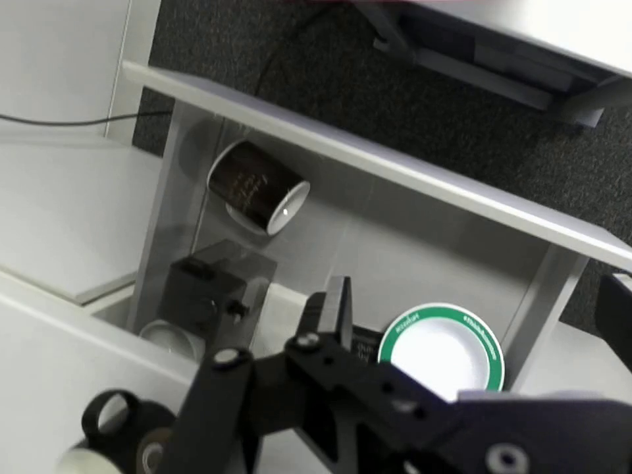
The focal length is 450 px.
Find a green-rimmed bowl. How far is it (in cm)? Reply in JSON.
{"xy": [442, 349], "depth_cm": 63.8}
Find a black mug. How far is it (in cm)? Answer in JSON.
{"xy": [139, 421], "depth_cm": 47.8}
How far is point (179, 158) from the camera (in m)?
0.59
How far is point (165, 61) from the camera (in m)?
1.37
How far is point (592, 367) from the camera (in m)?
1.01
